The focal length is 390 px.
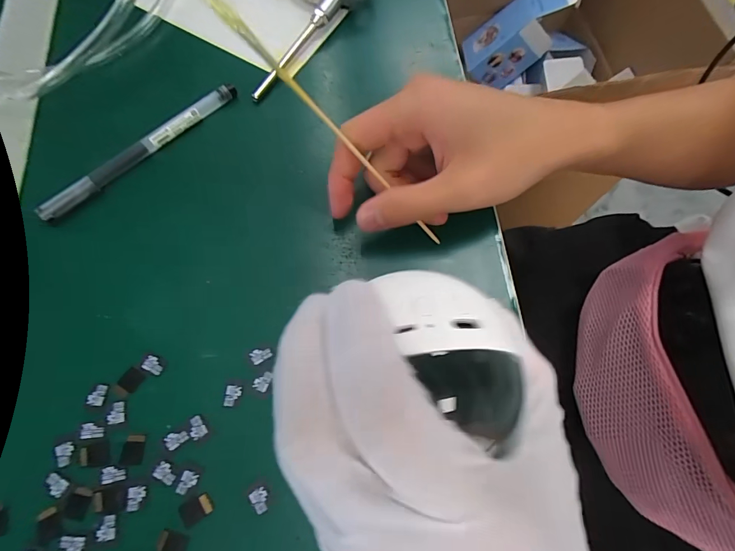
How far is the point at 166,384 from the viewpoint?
213 mm

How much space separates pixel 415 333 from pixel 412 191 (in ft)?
0.365

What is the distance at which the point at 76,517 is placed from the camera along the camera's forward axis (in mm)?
192

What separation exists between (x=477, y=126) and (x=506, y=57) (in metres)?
0.864

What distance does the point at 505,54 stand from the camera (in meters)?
0.886

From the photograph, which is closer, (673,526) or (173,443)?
(173,443)

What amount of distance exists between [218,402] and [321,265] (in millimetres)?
95

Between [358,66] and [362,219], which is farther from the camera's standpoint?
[358,66]

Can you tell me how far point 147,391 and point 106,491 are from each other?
1.96 inches

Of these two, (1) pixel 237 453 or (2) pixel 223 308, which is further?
(2) pixel 223 308

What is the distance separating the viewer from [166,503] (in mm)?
195

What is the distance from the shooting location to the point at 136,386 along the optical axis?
0.698ft

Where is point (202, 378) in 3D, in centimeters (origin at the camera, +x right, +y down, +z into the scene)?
(-9.1, 5.7, 21.4)

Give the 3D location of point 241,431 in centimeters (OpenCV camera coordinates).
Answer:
(-6.7, 8.2, 20.4)

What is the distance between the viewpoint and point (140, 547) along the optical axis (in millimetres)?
189

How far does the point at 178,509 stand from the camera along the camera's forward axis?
19.4 centimetres

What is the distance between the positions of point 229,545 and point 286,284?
0.439ft

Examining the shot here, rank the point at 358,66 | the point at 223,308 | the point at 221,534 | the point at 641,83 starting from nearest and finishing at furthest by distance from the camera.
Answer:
the point at 221,534
the point at 223,308
the point at 358,66
the point at 641,83

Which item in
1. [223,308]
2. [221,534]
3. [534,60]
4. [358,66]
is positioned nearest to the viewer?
[221,534]

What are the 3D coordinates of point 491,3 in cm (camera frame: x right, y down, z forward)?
(28.1, -61.5, 87.8)

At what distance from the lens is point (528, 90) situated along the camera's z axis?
3.031 ft

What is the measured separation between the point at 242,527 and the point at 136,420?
7.9cm

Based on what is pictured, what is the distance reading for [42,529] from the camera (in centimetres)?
19.0
